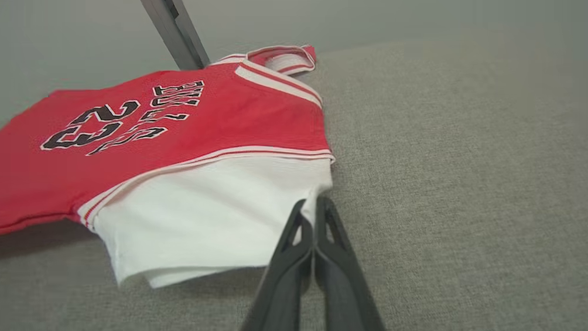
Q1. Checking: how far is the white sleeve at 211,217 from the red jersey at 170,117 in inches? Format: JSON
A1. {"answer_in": 5.9}

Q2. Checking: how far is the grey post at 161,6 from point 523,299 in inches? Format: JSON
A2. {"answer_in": 26.1}

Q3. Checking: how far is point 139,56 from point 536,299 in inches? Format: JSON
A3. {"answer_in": 28.4}

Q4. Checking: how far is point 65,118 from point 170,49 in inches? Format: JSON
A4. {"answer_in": 14.1}

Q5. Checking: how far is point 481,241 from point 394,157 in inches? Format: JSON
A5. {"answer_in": 3.0}

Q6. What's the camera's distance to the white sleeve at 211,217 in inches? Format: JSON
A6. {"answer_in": 5.7}

